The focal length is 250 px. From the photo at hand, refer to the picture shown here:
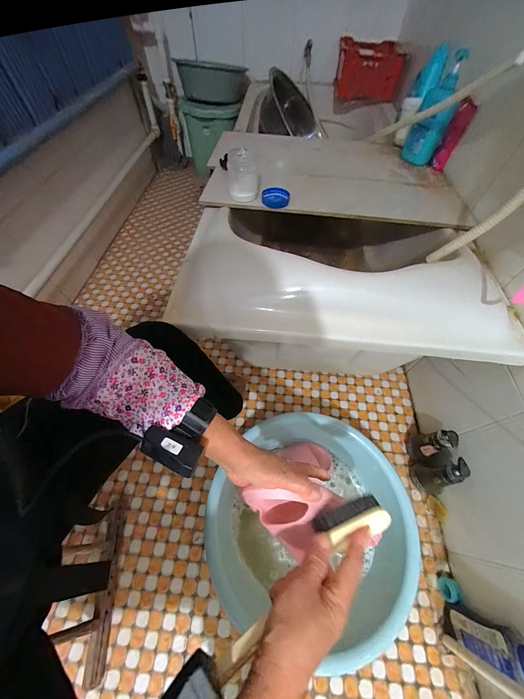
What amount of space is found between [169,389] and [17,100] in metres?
0.980

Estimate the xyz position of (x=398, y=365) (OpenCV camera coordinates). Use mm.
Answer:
(373, 43, 696)

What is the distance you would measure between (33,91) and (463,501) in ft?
5.079

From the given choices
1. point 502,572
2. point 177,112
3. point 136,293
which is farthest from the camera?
point 177,112

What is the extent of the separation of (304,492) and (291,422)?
34.2cm

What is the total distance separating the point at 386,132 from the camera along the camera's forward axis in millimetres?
818

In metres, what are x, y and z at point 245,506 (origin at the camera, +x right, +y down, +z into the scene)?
(-0.042, 0.405, 0.655)

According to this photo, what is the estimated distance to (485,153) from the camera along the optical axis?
1.926 ft

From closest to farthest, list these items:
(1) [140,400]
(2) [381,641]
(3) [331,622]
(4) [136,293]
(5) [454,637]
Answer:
(3) [331,622], (1) [140,400], (2) [381,641], (5) [454,637], (4) [136,293]

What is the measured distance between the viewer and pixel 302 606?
9.13 inches

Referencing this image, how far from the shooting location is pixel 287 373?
0.903m

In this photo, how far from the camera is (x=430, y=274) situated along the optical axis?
0.437 metres

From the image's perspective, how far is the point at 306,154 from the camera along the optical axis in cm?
88.2

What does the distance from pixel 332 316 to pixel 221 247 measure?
0.264 meters

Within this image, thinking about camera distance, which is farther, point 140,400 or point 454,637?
point 454,637

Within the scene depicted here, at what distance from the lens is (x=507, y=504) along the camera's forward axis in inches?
21.05

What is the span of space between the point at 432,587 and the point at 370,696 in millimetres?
244

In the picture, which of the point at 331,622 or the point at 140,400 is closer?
the point at 331,622

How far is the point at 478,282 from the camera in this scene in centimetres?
45.4

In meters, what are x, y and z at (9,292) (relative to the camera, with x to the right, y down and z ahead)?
(-0.215, -0.049, 0.216)

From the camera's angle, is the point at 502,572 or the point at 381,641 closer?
the point at 381,641

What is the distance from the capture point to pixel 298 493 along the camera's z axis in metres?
0.313

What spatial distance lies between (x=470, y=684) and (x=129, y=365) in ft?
2.984
